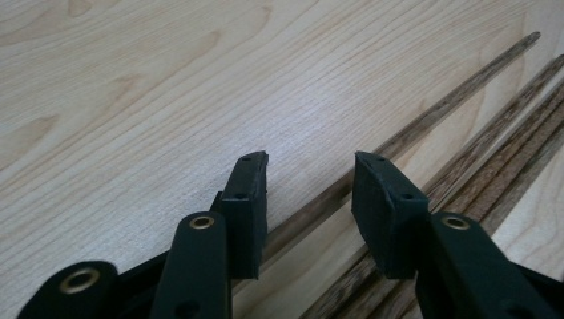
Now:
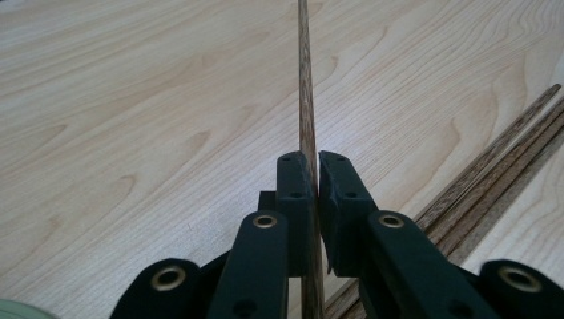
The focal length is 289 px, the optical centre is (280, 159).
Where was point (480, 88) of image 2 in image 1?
[464, 57]
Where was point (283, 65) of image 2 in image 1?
[191, 17]
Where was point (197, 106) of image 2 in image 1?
[44, 77]
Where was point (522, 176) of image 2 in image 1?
[511, 188]
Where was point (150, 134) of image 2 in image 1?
out of view
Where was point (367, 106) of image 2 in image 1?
[304, 81]
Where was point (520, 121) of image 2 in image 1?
[514, 107]
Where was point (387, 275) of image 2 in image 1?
on the gripper
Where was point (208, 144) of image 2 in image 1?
[48, 137]
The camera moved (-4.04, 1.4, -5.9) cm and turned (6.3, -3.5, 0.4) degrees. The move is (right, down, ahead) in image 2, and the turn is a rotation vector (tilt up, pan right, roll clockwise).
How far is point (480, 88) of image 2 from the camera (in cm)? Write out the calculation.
Match in image 1: (464, 57)
Lens distortion: small
Without the rotation = (464, 57) rotated by (-6.3, 3.5, -0.4) degrees = (483, 87)
Shift in x = 483 - 480 = 3 px, too small to triangulate
Depth ≈ 21.2 cm
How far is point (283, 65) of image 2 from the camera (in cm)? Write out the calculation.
Match in image 1: (191, 17)
Lens distortion: small
Without the rotation = (191, 17) rotated by (-6.3, 3.5, -0.4) degrees = (213, 57)
Shift in x = 213 - 283 = -70 px
Pixels from centre = 213 - 280 = -67 px
Depth = (focal length × move right - pixels from centre × move ahead) / shift = (289 × (-4.04) - (-67) × (-5.9)) / (-70) = (-1167.56 - 395.3) / (-70) = -1562.86 / (-70) = 22.3 cm
